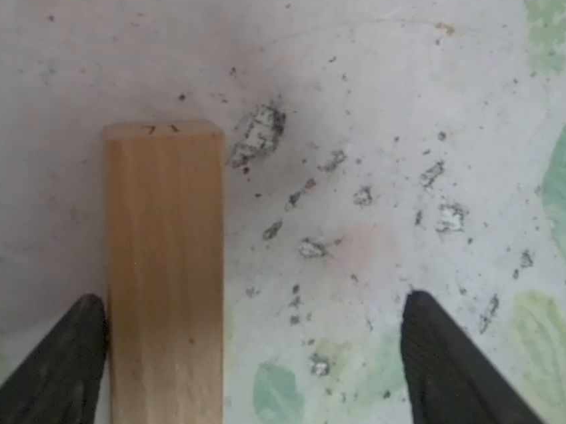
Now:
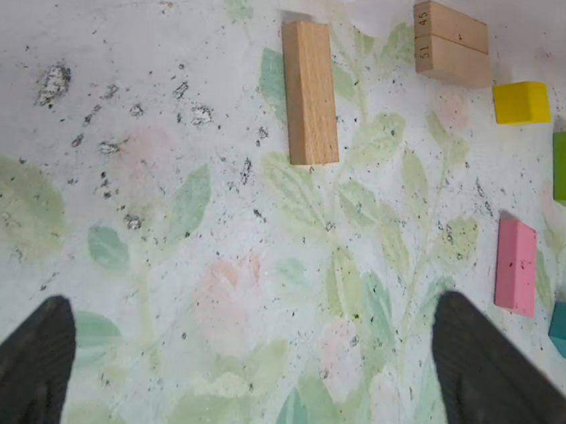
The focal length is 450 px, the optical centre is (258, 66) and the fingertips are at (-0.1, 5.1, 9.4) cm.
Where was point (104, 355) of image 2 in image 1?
out of view
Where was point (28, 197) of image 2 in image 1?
[187, 306]
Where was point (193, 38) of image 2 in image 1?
[469, 92]
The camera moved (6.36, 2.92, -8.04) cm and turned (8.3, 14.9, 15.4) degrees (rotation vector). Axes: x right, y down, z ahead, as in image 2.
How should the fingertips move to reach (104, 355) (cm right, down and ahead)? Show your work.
Same point in image 1: out of view, so can't triangulate
Estimated depth ≈ 18.3 cm
Right of the camera ≈ -6.2 cm
Down from the camera ≈ 11.0 cm
Offset = (right, down, depth) - fingertips = (-6.2, 11.0, 18.3) - (-0.1, 5.1, 9.4) = (-6.1, 5.9, 8.9) cm
Between the fingers? no
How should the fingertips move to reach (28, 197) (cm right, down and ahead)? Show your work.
Same point in image 1: (187, 306)
Lens distortion: small
Without the rotation = (187, 306) rotated by (-8.3, -14.9, -15.4) degrees = (136, 446)
Shift in y = 446 - 197 = 249 px
Pixels from centre = 446 - 66 = 380 px
Depth = (focal length · move down - pixels from centre · move ahead) / shift = (450 · 2.92 - 380 · (-8.04)) / 249 = (1314 - (-3055.2)) / 249 = 4369.2 / 249 = 17.5 cm
Right of the camera ≈ -8.9 cm
Down from the camera ≈ 4.8 cm
Offset = (right, down, depth) - fingertips = (-8.9, 4.8, 17.5) - (-0.1, 5.1, 9.4) = (-8.8, -0.3, 8.1) cm
Between the fingers? no
